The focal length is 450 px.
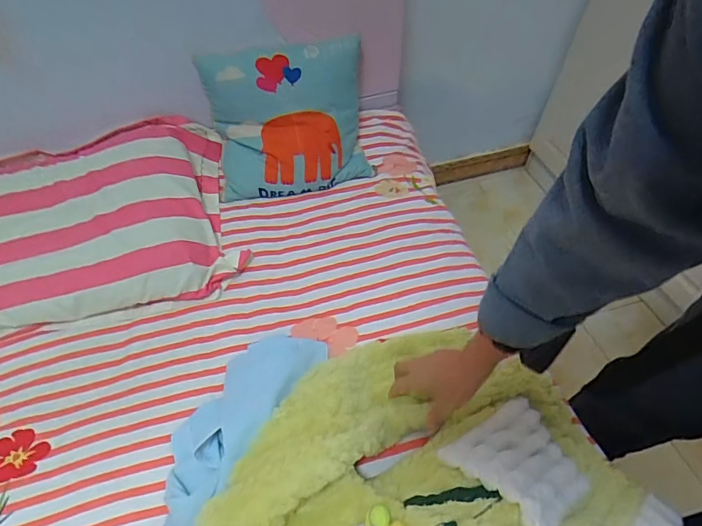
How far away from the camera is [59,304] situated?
762mm

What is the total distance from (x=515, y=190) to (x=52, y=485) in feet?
4.86

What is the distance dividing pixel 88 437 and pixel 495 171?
1.49 m

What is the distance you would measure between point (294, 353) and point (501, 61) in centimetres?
105.2

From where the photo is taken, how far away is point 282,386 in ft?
2.26

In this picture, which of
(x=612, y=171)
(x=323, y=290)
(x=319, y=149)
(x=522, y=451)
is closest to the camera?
(x=612, y=171)

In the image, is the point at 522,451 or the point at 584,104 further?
the point at 584,104

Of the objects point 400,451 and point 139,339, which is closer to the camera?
point 400,451

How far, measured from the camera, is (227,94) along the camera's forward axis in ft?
3.20

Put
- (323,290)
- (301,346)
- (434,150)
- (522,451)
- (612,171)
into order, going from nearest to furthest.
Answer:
(612,171)
(522,451)
(301,346)
(323,290)
(434,150)

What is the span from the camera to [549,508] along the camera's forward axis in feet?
1.77

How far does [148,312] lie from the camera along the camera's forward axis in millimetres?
805

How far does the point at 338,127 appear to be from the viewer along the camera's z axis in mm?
992

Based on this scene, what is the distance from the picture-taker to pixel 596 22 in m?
1.33

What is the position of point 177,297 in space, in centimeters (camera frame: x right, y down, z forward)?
(-32.6, 6.5, 81.1)

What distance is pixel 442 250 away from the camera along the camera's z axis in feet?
3.00

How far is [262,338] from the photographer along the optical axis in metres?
0.78

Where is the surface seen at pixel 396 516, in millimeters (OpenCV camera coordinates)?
(51, 297, 530)

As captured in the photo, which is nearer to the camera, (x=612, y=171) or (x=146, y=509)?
(x=612, y=171)

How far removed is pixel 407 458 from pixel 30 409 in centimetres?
61.7

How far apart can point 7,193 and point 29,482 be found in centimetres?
55.7

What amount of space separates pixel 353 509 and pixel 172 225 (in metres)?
0.60

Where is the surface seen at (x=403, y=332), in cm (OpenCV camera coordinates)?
(8.8, 12.1, 78.4)
